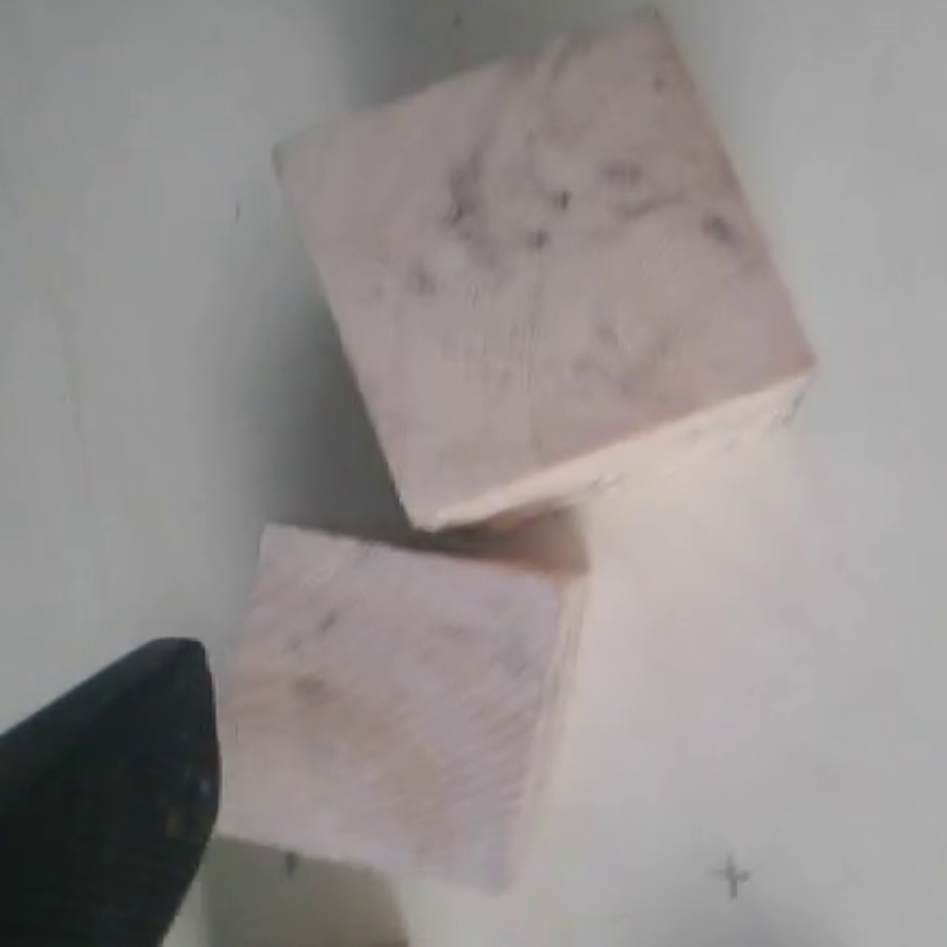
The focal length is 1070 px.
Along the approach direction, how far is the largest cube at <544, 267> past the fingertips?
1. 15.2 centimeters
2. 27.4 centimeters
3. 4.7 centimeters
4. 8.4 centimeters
4
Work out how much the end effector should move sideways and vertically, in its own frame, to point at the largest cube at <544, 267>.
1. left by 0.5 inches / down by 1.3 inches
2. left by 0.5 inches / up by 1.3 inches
2
